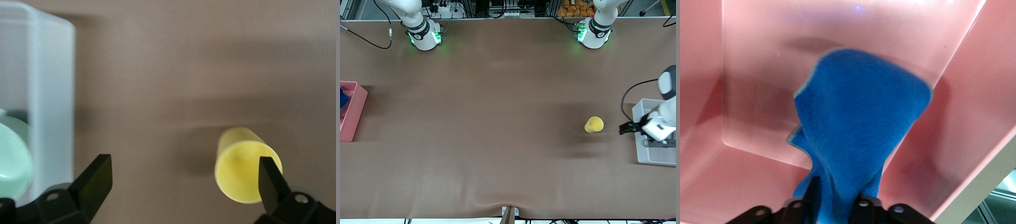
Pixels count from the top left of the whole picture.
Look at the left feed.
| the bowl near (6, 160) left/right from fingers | left: 27.0 centimeters |
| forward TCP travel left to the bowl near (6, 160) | 18.4 centimeters |
